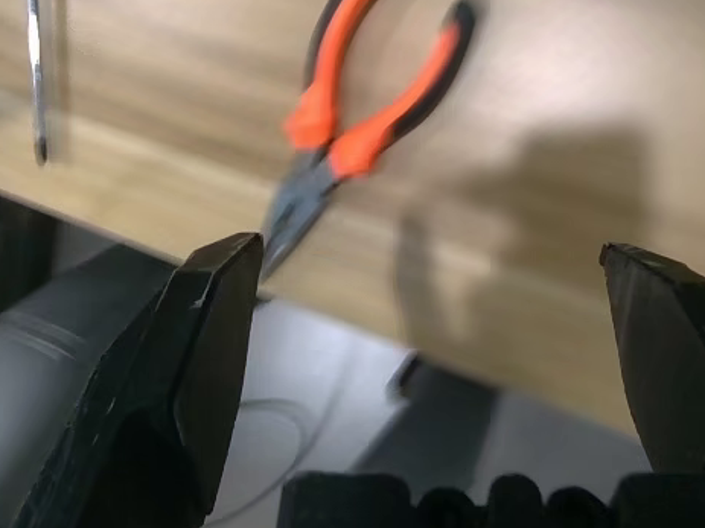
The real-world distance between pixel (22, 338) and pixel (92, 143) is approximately 0.160 meters.
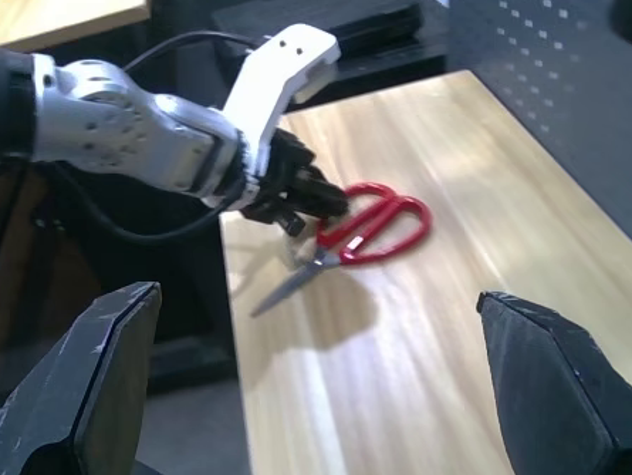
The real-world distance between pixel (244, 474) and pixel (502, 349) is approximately 0.942 meters.
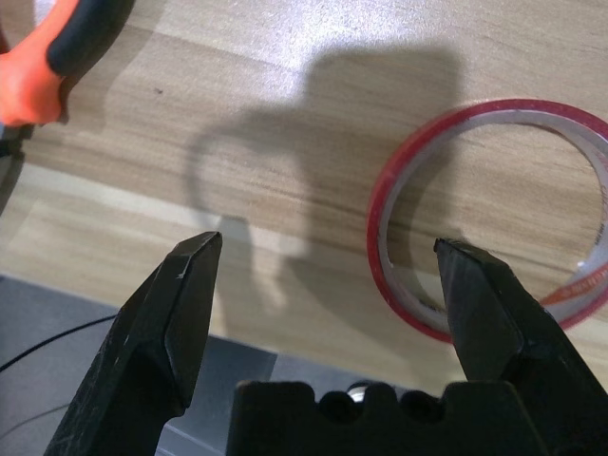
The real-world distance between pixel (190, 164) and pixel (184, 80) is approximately 0.030 meters.
